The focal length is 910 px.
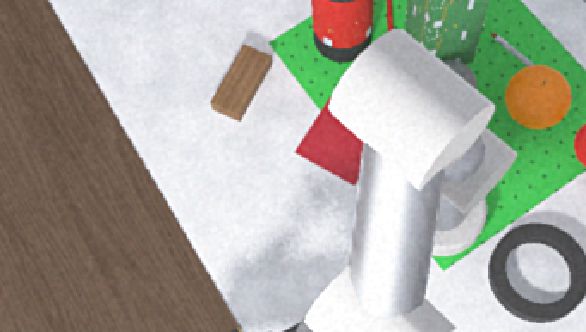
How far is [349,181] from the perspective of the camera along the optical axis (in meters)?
1.110

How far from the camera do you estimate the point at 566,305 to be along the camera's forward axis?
102.4cm

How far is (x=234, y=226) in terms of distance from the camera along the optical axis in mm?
1102

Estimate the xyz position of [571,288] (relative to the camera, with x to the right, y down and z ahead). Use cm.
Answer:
(31.1, 13.6, 103.0)

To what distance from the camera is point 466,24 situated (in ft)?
3.467

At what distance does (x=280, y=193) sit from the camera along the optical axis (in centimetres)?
111.3

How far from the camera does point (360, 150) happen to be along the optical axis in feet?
3.686

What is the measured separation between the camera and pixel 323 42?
1.135 metres

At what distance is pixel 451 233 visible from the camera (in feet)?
3.438

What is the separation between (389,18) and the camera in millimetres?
1181
